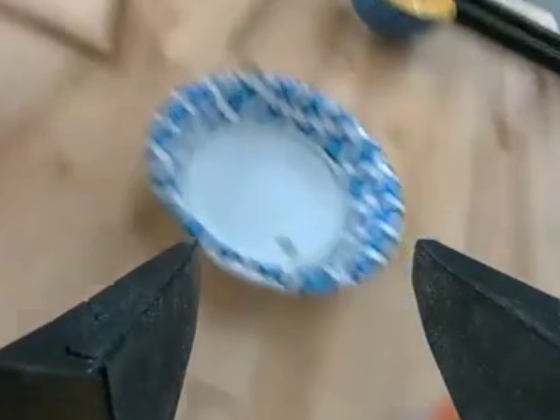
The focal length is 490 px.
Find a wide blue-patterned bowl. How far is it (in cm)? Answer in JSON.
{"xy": [278, 185], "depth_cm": 38.1}
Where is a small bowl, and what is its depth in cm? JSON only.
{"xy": [392, 3], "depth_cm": 51.5}
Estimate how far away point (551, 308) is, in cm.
7.2
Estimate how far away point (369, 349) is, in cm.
32.7
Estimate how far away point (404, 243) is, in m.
0.394
